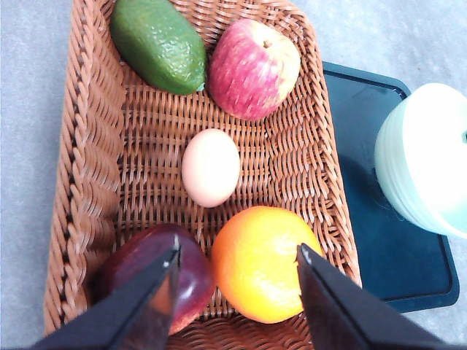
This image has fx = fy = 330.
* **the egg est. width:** 43 mm.
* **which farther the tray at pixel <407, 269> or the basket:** The tray.
